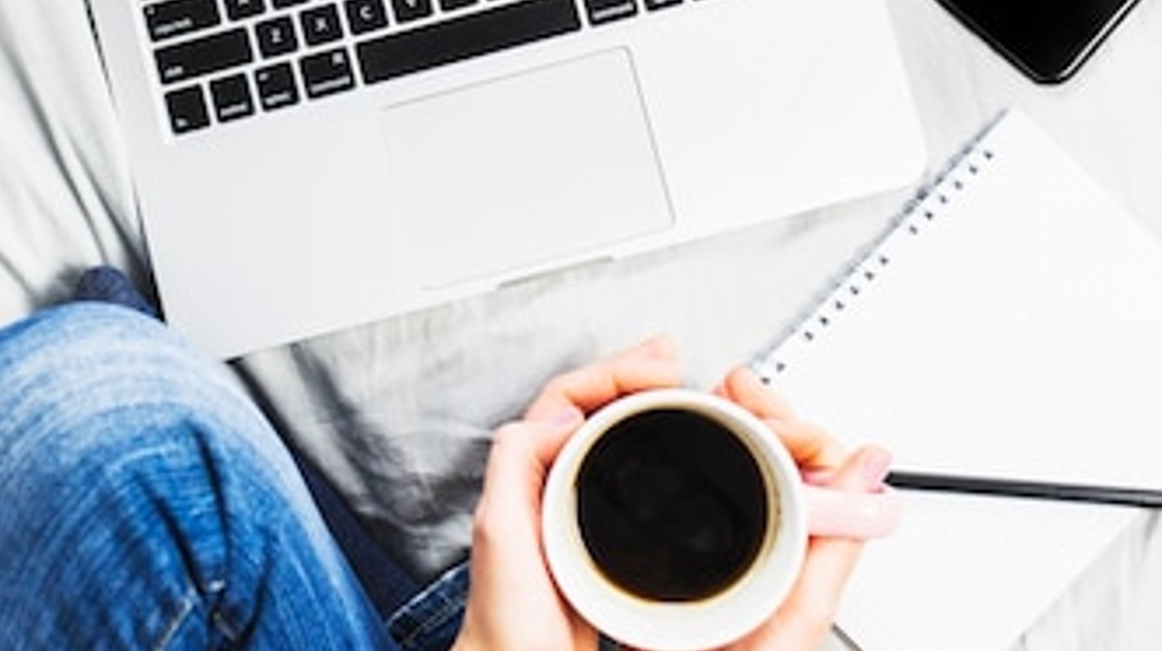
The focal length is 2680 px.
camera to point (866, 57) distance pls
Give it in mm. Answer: Roughly 1064 millimeters
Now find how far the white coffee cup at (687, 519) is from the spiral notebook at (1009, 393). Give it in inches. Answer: Roughly 7.1 inches
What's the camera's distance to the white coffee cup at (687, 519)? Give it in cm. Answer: Roughly 94.9 centimeters
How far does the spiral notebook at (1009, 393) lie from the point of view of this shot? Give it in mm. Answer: Roughly 1060 millimeters
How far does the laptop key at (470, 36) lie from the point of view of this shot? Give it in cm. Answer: Roughly 107.3 centimeters
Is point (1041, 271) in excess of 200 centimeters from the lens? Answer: No
